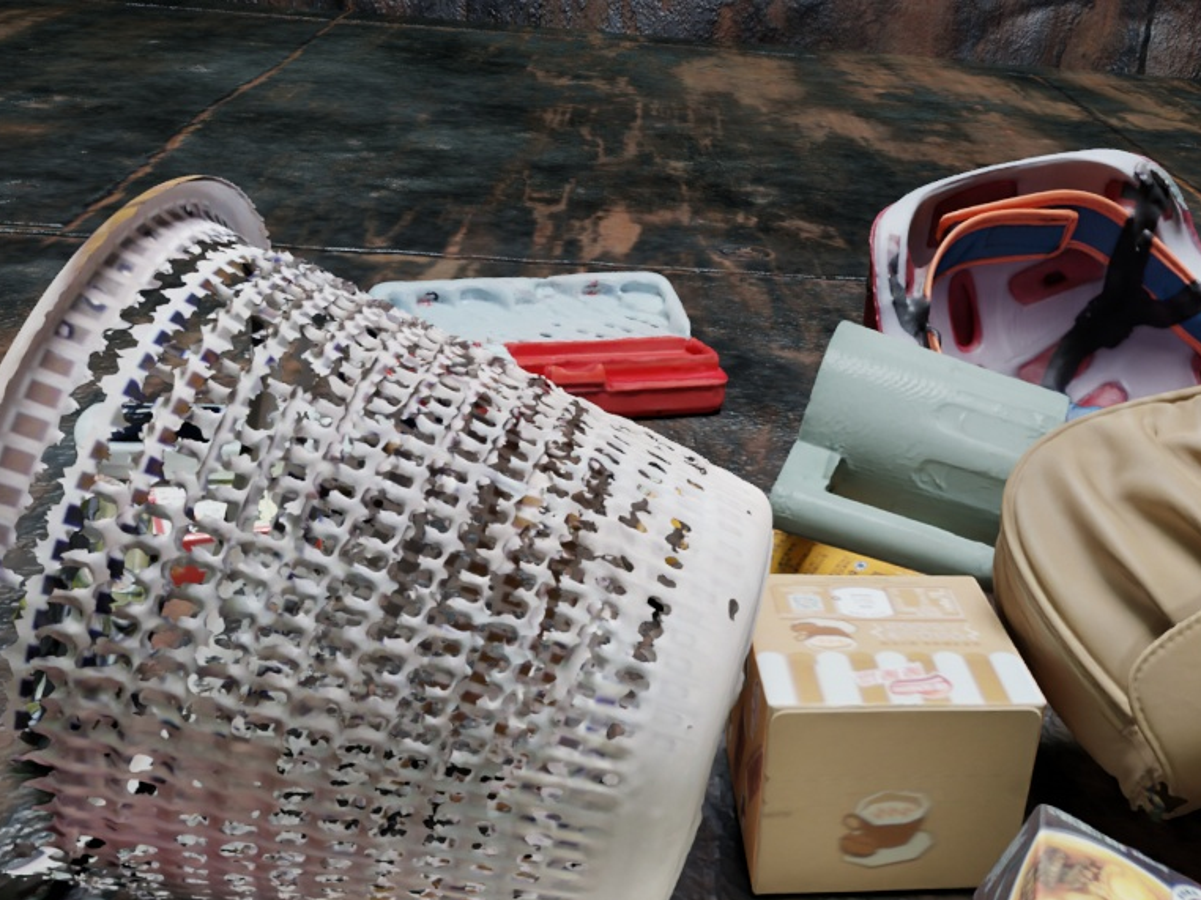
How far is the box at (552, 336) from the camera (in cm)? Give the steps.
Edge pixels: (375, 296), (678, 296)
Physical size ~ 18.9 cm
Size in pixels = 678 - 375 = 303 px
Focal length ~ 1450 px
Depth = focal length * physical size / size in pixels = 1450 * 18.9 / 303 = 90.4 cm
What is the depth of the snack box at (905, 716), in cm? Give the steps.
Edge pixels: (728, 730), (1042, 730)
Physical size ~ 11.2 cm
Size in pixels = 1042 - 728 = 314 px
Depth = focal length * physical size / size in pixels = 1450 * 11.2 / 314 = 51.7 cm
